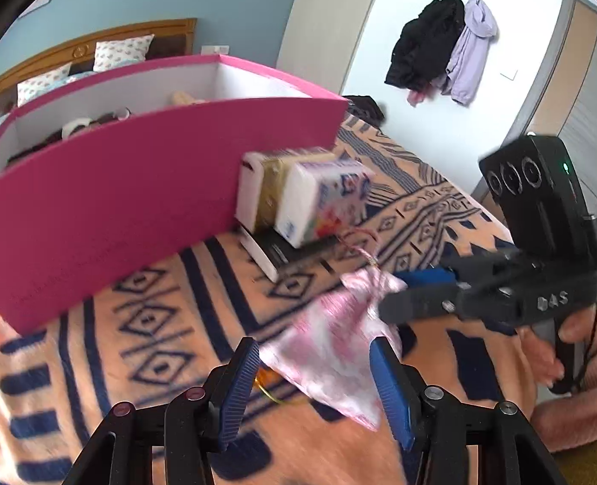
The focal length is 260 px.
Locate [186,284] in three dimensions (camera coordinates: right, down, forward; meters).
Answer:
(-0.075, 0.027, 0.163)

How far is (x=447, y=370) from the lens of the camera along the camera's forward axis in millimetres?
152

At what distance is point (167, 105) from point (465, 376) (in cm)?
44.6

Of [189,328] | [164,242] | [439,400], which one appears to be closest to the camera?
[439,400]

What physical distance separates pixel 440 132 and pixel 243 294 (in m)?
1.548

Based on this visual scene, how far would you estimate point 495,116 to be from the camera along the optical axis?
0.968m

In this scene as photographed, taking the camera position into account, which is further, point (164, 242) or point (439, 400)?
point (164, 242)

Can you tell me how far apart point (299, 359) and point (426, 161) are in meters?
1.596

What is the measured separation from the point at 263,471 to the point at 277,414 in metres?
0.033

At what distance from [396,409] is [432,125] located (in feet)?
5.307

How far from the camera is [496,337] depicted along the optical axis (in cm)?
18.3

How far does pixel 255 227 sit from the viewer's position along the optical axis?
181 millimetres

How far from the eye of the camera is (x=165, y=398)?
0.355ft

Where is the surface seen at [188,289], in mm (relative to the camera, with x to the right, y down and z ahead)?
(-73, 29, 162)

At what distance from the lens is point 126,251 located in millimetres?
143

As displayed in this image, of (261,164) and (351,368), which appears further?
(261,164)

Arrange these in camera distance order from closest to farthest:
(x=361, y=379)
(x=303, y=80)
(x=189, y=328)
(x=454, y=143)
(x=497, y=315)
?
(x=497, y=315) → (x=361, y=379) → (x=189, y=328) → (x=303, y=80) → (x=454, y=143)

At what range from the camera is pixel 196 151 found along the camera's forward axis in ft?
0.448

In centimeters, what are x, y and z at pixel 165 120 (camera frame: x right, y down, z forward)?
(-6.7, -6.3, 11.0)

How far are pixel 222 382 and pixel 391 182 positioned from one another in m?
0.332

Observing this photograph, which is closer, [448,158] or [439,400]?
[439,400]

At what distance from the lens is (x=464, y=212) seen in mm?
344

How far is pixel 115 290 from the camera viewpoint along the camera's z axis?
14.5 cm
